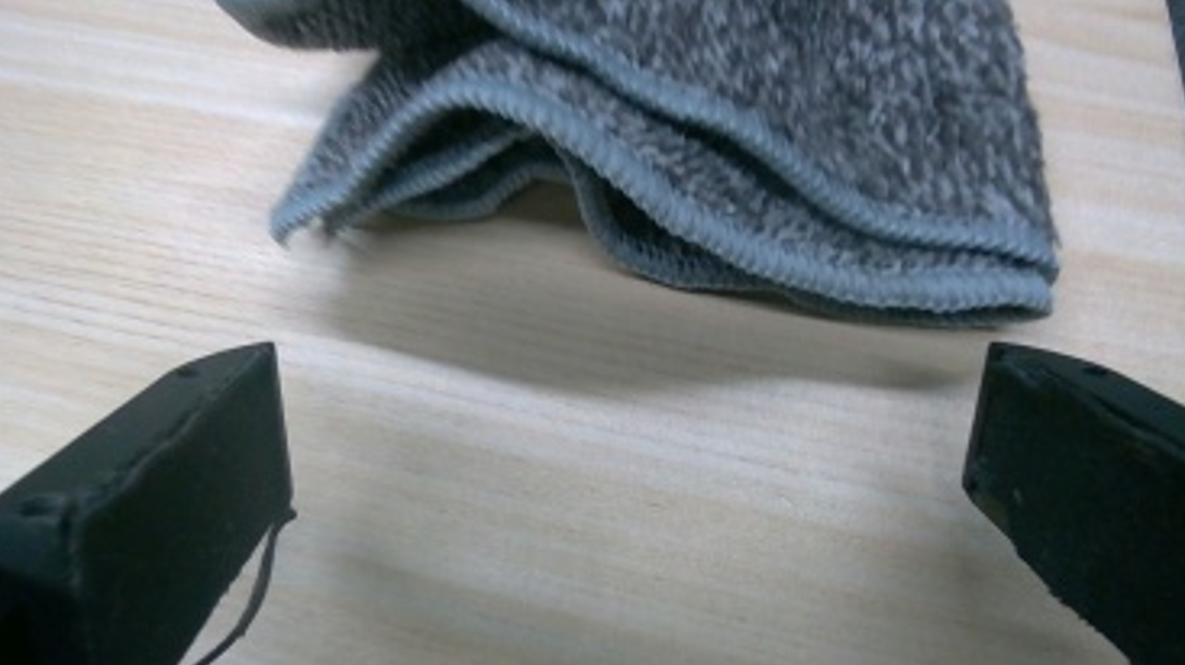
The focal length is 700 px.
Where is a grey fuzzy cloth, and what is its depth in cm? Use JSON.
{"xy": [757, 82], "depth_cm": 10.0}
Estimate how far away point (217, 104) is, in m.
0.146
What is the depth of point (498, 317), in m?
0.120
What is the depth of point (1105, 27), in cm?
14.2
